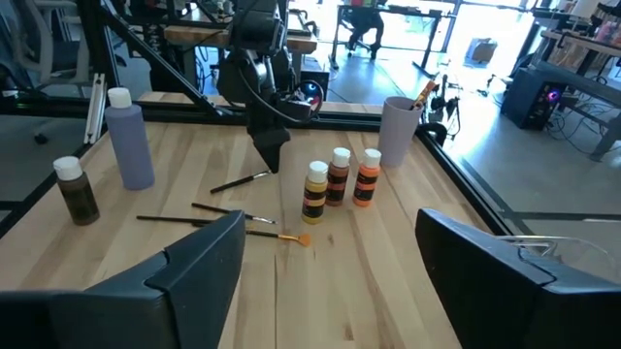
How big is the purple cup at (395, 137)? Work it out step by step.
Physical size ≈ 14.5 cm
Opposite edges: (388, 166), (405, 97)
Size in the image = √((405 − 388)² + (166 − 97)²) = 71 px
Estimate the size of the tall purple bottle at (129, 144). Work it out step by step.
Physical size ≈ 16.5 cm
Opposite edges: (117, 88), (140, 189)
Size in the image = √((140 − 117)² + (189 − 88)²) = 104 px
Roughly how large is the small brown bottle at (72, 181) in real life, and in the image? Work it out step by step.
Physical size ≈ 10.1 cm
Opposite edges: (63, 157), (89, 223)
Size in the image = √((89 − 63)² + (223 − 157)²) = 71 px
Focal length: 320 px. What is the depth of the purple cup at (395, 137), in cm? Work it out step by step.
Distance = focal length × physical size / size in the image = 320 × 14.5 / 71 = 65.4 cm
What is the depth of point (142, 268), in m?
0.065
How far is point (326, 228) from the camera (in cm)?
49.2
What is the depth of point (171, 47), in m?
1.668
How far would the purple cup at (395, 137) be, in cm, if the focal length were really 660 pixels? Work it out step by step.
Distance = focal length × physical size / size in the image = 660 × 14.5 / 71 = 134.8 cm
